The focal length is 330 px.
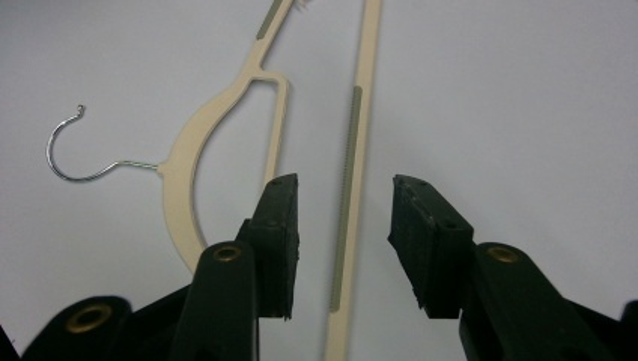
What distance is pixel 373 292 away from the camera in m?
0.20

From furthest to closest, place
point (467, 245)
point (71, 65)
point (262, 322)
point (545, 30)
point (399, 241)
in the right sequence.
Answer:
point (545, 30)
point (71, 65)
point (262, 322)
point (399, 241)
point (467, 245)

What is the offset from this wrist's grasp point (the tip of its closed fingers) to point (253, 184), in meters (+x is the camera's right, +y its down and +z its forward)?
(-0.051, -0.004, 0.103)

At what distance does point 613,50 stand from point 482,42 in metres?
0.10

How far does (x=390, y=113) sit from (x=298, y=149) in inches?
2.73

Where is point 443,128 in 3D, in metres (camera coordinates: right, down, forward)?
(0.087, -0.036, 0.229)

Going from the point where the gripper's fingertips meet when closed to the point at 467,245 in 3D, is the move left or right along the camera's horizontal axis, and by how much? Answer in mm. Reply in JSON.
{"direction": "right", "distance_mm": 24}

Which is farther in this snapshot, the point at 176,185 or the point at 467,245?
the point at 176,185

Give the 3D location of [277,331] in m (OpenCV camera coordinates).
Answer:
(-0.025, 0.092, 0.197)

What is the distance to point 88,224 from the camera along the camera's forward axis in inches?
8.09

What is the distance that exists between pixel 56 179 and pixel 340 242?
189mm

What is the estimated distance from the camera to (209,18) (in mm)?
239

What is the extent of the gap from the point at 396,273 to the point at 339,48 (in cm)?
16.2

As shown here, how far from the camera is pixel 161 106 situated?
0.22 metres

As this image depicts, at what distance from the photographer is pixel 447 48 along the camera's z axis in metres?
0.24

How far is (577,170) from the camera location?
22.6 centimetres

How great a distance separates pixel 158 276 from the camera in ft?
0.66

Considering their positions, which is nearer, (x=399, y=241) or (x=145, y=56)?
(x=399, y=241)

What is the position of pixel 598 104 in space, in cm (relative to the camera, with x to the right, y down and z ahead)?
(20.5, -5.5, 23.8)

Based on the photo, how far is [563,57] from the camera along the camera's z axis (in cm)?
24.5

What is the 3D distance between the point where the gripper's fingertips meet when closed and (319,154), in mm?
112

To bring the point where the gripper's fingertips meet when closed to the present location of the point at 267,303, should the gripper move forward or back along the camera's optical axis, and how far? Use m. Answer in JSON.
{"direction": "back", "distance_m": 0.034}

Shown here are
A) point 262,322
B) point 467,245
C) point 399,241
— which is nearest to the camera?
point 467,245

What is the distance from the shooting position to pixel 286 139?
0.730 ft

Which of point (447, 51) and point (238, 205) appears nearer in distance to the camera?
point (238, 205)

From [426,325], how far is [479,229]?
71 millimetres

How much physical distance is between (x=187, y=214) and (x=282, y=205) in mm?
145
